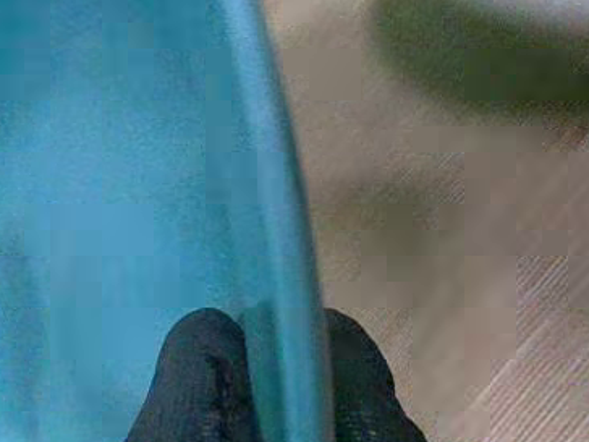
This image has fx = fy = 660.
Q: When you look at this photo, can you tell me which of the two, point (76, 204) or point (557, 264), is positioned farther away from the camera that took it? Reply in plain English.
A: In terms of distance to the camera, between point (76, 204) and point (557, 264) the larger belongs to point (557, 264).
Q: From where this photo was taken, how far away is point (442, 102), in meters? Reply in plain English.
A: The camera's distance to point (442, 102) comes out to 0.214 m.
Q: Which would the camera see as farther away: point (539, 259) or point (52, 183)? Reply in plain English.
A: Between point (539, 259) and point (52, 183), the more distant from the lens is point (539, 259).
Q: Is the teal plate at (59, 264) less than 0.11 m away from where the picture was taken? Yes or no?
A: No
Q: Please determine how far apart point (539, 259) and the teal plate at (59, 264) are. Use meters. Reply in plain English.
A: Measured point to point, point (539, 259) and the teal plate at (59, 264) are 0.118 m apart.
